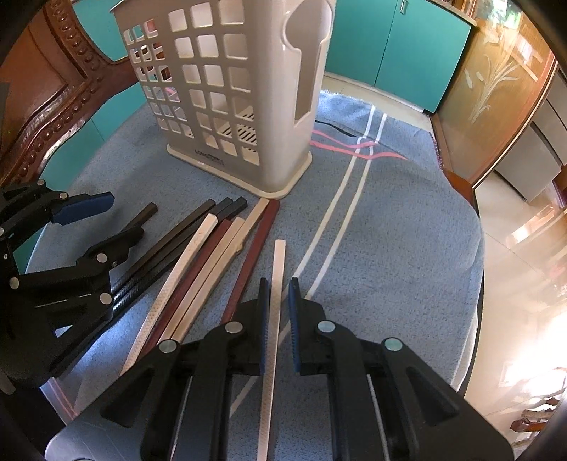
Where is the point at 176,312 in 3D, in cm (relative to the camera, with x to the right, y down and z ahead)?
(-6.3, 4.9, 11.4)

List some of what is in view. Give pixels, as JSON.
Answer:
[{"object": "shiny floor", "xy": [525, 283]}]

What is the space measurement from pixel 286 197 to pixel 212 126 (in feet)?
0.24

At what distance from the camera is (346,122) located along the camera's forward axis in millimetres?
191

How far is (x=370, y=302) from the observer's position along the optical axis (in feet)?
0.39

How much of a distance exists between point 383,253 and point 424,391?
9.5cm

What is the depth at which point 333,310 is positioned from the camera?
118 millimetres

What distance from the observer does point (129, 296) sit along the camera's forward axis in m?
0.12

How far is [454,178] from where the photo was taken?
178mm

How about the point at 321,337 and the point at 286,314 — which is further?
the point at 286,314

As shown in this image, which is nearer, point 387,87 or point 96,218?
point 96,218

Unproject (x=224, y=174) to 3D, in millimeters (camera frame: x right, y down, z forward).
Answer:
(-44, -43, 163)

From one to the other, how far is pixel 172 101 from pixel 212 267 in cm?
11.7

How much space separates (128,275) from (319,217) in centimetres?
14.0

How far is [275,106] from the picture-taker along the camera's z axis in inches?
3.59

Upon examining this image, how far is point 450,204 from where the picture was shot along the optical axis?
0.12m

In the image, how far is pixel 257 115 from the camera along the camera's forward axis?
3.77 inches

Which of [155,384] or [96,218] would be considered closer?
[155,384]
